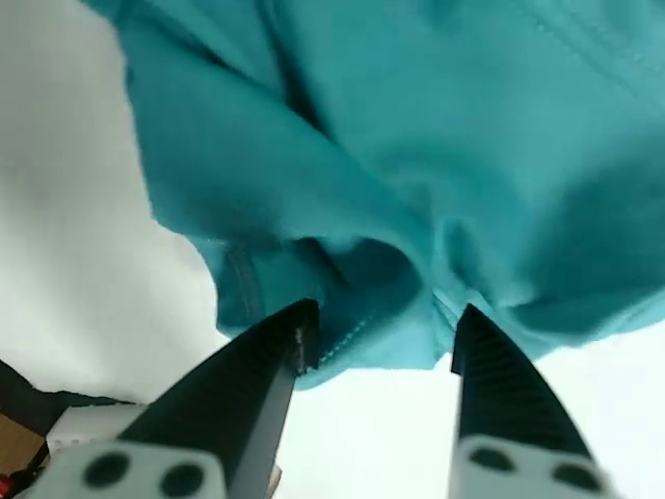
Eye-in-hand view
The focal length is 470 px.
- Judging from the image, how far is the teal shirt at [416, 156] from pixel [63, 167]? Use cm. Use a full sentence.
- Pixel [63, 167] lies at a distance from the teal shirt at [416, 156] of about 11 centimeters.
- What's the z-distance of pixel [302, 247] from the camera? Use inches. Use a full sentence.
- The depth of pixel [302, 247] is 6 inches.
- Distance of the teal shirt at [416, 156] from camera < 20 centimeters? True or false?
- true
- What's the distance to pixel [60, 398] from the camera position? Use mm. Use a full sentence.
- Pixel [60, 398] is at a depth of 223 millimeters.
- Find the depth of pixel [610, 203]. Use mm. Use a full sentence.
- Relative to the camera, pixel [610, 203] sits at a depth of 128 millimeters.
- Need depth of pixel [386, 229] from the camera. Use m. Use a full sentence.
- The distance between the lens and pixel [386, 229] is 0.13 meters.
